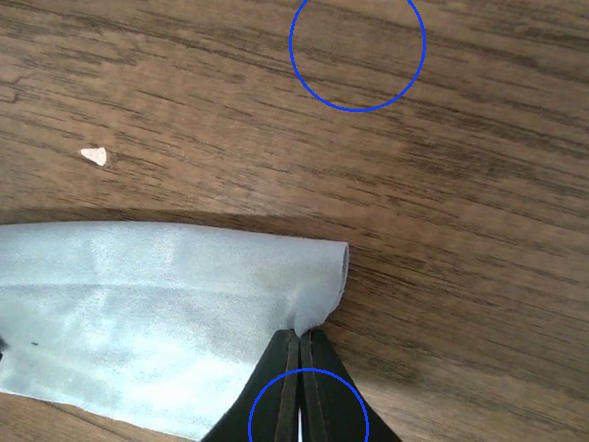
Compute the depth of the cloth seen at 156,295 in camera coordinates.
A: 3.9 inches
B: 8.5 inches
A
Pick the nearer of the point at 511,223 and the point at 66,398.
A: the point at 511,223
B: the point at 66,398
A
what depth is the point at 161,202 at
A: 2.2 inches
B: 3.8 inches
B
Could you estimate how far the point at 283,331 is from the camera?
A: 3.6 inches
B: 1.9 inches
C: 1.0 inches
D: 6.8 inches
A
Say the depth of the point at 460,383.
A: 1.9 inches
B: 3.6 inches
B
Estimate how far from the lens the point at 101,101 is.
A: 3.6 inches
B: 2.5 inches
A
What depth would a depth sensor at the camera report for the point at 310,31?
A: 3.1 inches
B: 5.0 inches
A
